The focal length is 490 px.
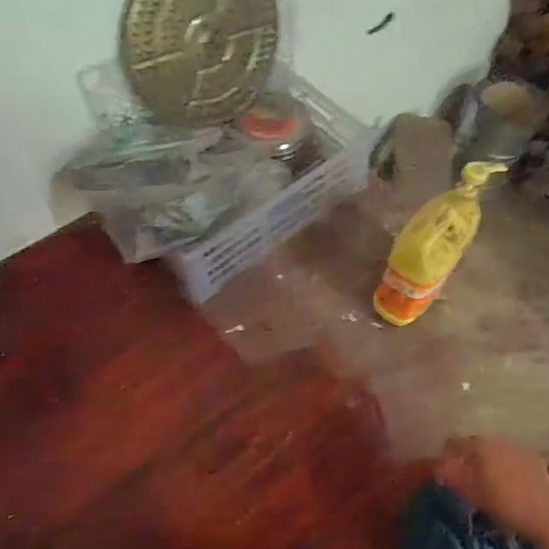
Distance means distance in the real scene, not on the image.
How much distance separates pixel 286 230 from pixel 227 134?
0.199 m

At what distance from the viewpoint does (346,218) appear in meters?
0.833

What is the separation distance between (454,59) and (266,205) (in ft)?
3.563

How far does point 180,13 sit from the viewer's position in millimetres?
732

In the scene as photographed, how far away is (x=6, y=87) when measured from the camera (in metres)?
0.754

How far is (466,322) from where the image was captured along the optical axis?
30.57 inches

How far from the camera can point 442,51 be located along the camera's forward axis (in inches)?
58.48

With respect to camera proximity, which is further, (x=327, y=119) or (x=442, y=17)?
(x=442, y=17)

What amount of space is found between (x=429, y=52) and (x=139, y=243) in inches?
47.61

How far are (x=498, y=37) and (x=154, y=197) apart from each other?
128.4cm

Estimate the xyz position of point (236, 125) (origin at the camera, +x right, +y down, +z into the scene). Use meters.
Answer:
(-0.066, -0.259, 0.861)

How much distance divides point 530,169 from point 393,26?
61.1cm

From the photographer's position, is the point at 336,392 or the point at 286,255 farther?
the point at 286,255

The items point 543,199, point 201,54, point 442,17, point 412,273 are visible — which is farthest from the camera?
point 543,199

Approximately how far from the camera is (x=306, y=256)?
0.824 meters

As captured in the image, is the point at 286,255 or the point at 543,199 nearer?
the point at 286,255

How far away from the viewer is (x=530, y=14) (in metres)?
1.362

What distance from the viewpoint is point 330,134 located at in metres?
0.890

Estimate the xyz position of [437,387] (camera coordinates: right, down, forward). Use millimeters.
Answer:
(257, 178, 767)

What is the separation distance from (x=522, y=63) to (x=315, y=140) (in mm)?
928

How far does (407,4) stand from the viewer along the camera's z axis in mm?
1400

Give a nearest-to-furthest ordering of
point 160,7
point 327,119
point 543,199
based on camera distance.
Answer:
point 160,7 < point 327,119 < point 543,199

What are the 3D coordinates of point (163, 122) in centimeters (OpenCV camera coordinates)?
(-18.1, -24.7, 80.4)
